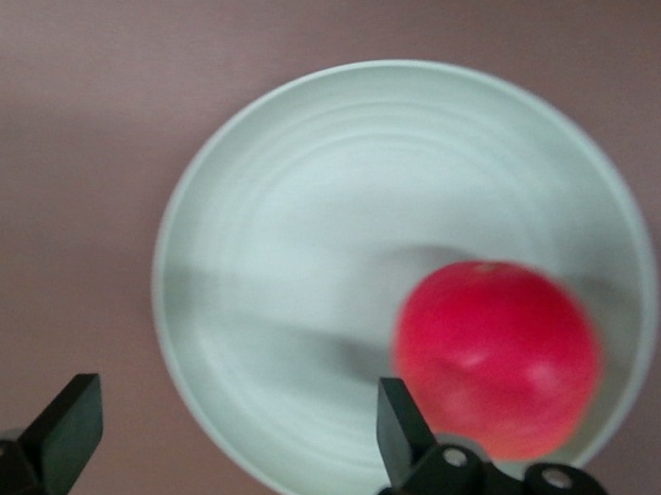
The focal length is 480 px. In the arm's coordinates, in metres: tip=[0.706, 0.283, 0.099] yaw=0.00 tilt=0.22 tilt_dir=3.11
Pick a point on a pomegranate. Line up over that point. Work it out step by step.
Pomegranate: at (496, 359)
Going straight down, the gripper lands at: (291, 306)
Gap right in the picture: about 0.087 m
Gap up in the picture: about 0.005 m (measured parallel to the ground, though from here the point appears below the landing spot)
Picture right, in the arm's axes = (cos(yaw), sin(yaw)) = (cos(0.00), sin(0.00)) = (1.000, 0.000)
Picture up, in the arm's axes = (-sin(yaw), cos(yaw)) = (0.000, 1.000)
Move = gap right * picture right + gap up * picture up = 0.087 * (1.000, 0.000) + 0.005 * (0.000, 1.000) = (0.087, 0.005) m
New position = tip + move = (0.706, 0.283) + (0.087, 0.005) = (0.793, 0.288) m
Distance to move = sqrt(0.087^2 + 0.005^2) = 0.087 m
Lined up already (within 0.02 m)? 0.087 >= 0.02, so no
